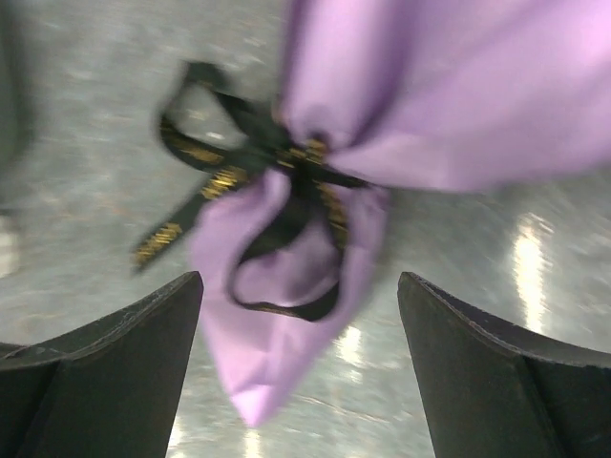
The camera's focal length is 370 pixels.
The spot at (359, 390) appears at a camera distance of 0.268 metres.
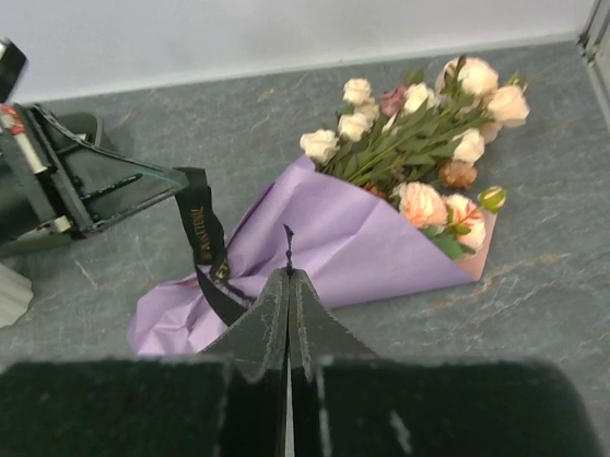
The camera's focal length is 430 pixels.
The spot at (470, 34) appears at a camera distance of 0.696 metres.
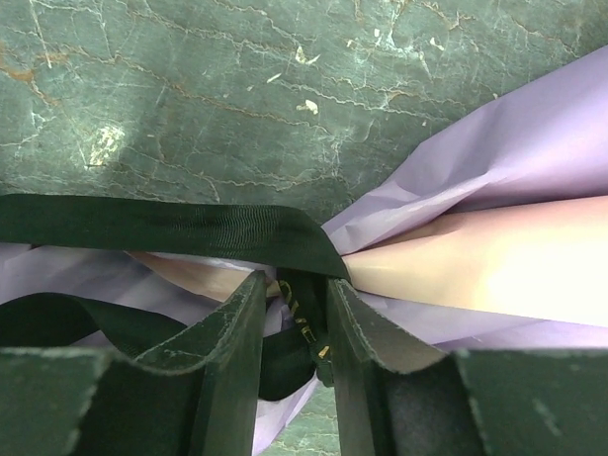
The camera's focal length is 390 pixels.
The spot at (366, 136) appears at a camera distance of 0.205 metres.
